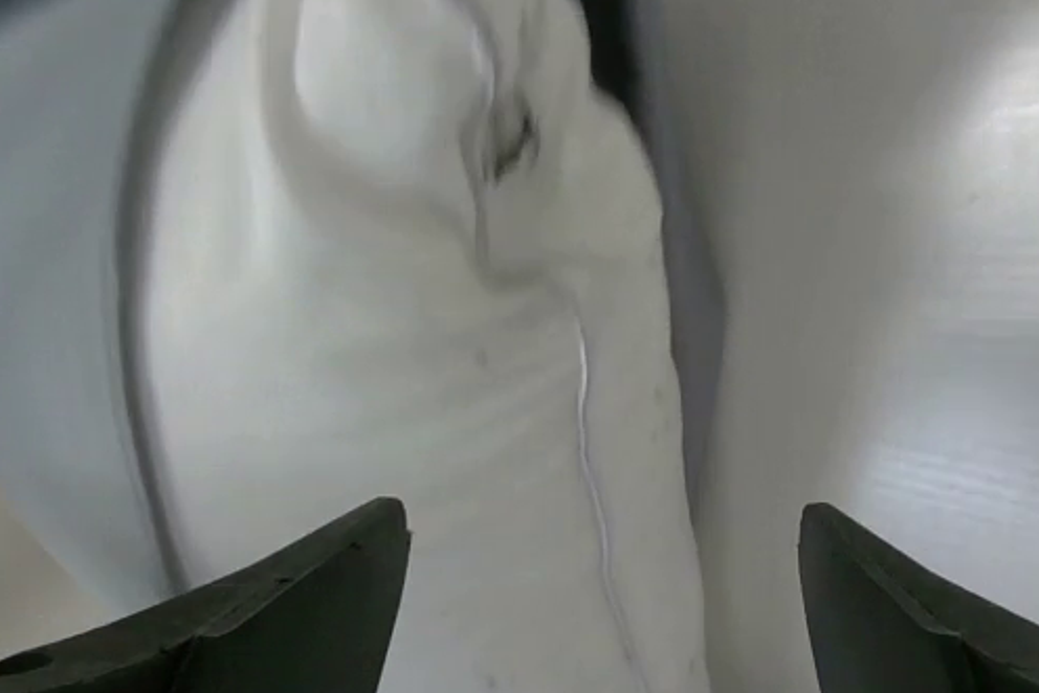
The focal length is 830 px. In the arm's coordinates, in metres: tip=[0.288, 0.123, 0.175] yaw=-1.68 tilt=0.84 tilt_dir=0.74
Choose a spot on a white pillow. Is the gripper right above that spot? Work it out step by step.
White pillow: pixel (443, 61)
Where the gripper would land: (937, 333)
Error right in the picture ≈ -0.076 m
Error up in the picture ≈ 0.079 m
Picture right, in the arm's axes = (cos(yaw), sin(yaw)) = (cos(-1.68), sin(-1.68)) = (-0.109, -0.994)
Picture up, in the arm's axes = (-sin(yaw), cos(yaw)) = (0.994, -0.109)
Move = error right × picture right + error up × picture up = -0.076 × (-0.109, -0.994) + 0.079 × (0.994, -0.109) = (0.087, 0.067) m
Target = tip + move = (0.288, 0.123) + (0.087, 0.067) = (0.375, 0.190) m
Distance to move = √(0.087² + 0.067²) = 0.110 m
Lined up (within 0.02 m)? 0.110 ≥ 0.02, so no
